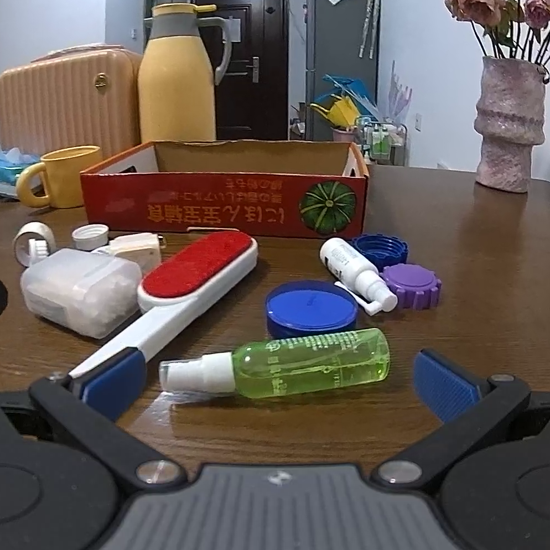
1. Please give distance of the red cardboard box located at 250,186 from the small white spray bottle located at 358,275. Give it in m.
Straight line: 0.159 m.
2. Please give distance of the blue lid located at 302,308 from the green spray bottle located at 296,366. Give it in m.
Straight line: 0.073 m.
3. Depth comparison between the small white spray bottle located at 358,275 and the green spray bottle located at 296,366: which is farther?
It's the small white spray bottle.
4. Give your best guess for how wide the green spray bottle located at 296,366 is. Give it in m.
Somewhere near 0.031 m.
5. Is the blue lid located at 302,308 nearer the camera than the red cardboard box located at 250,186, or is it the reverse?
The nearer one is the blue lid.
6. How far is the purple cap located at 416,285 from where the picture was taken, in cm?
Maybe 31.1 cm.
